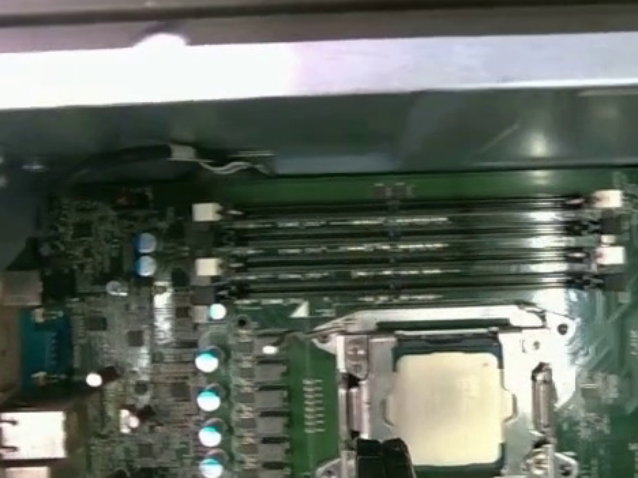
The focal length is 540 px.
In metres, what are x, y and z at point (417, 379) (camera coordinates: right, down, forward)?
(0.038, 0.054, 0.203)

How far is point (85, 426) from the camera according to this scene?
0.208 meters

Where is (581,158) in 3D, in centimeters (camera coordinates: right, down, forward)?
(9.8, -3.0, 19.5)

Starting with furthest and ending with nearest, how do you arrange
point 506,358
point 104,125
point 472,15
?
point 506,358, point 104,125, point 472,15

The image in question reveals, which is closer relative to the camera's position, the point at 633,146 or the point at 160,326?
the point at 633,146

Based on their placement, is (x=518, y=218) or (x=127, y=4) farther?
(x=518, y=218)

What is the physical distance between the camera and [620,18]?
63mm

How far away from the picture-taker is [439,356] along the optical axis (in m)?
0.202

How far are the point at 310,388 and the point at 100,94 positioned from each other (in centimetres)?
16.6

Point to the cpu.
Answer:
(447,409)

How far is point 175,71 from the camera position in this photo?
0.066 meters

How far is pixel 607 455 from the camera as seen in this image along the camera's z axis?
0.676 ft

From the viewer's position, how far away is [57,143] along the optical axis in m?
0.149

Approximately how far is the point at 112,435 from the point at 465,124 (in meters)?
0.180

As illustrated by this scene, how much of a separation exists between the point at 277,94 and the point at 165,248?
0.162m

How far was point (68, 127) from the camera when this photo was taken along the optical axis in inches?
5.29

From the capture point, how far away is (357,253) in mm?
211

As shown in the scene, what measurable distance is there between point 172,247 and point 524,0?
0.177 meters
